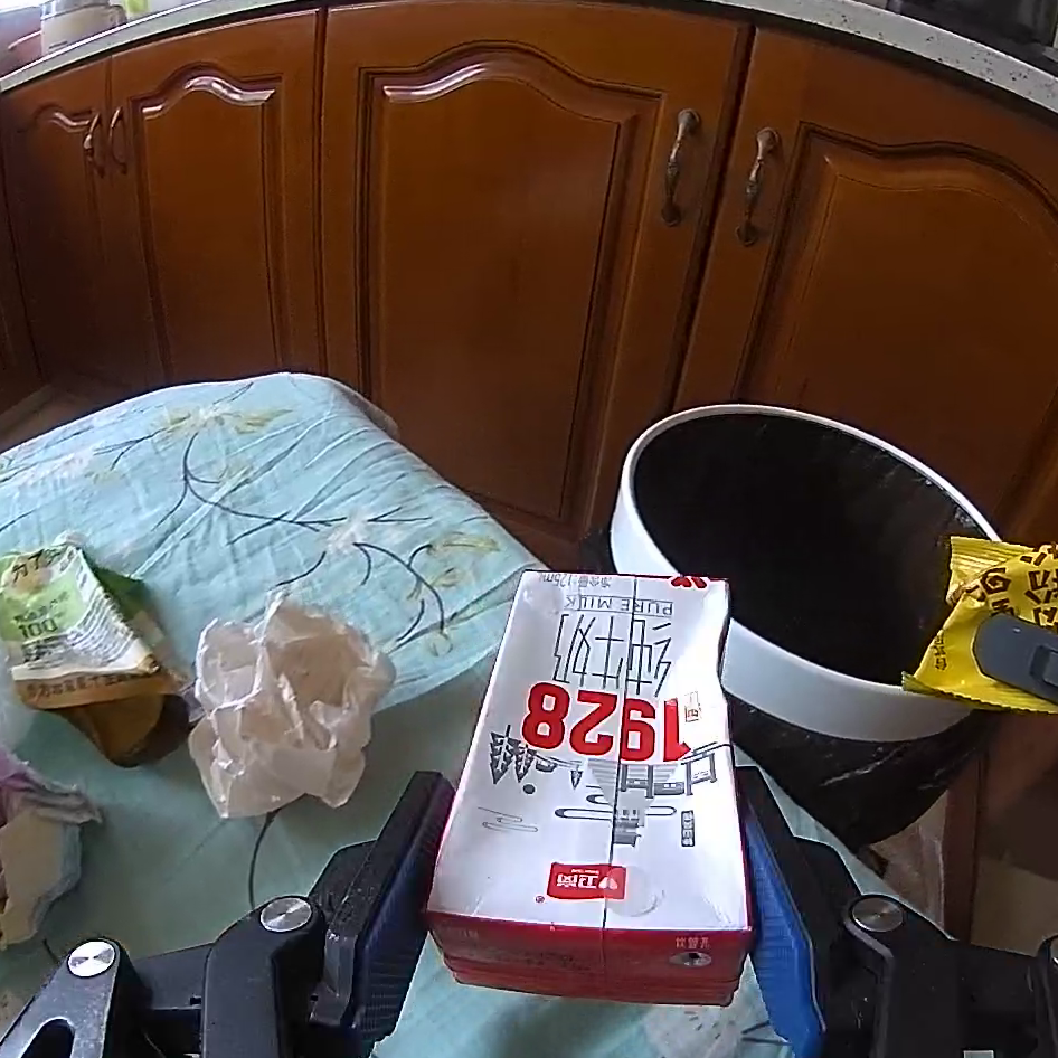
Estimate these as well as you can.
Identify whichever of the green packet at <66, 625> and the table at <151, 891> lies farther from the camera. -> green packet
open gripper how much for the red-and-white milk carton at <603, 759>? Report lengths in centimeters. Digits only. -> 4.4
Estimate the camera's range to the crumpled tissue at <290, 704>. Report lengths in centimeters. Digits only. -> 17.7
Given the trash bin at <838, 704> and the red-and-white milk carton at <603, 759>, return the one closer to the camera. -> red-and-white milk carton
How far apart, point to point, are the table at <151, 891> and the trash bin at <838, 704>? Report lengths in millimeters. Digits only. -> 235
